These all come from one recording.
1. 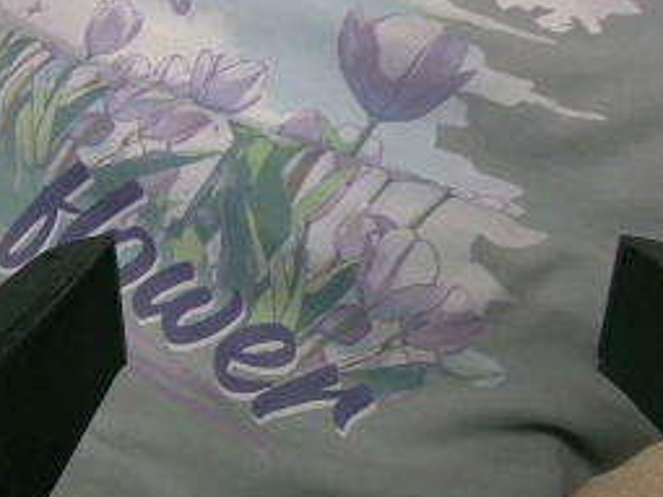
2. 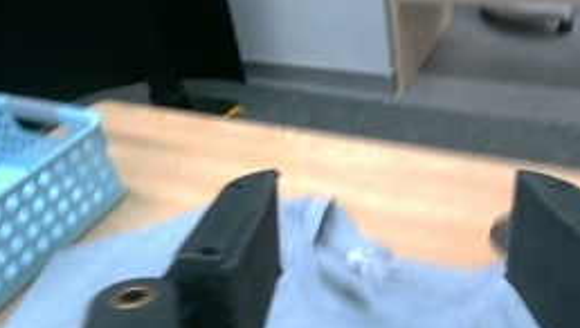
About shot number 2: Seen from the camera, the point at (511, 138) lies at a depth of 51.7 inches.
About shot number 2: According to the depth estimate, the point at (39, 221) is 16.9 inches from the camera.
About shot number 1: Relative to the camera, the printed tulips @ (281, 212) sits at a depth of 5.6 inches.
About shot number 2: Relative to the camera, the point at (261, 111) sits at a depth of 67.3 inches.
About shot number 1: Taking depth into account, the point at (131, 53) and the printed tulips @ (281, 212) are 3.3 inches apart.
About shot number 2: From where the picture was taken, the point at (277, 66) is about 70.8 inches away.
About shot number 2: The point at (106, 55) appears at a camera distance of 55.1 inches.
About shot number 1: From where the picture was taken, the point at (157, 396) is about 5.6 inches away.
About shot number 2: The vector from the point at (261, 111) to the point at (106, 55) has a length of 20.4 inches.
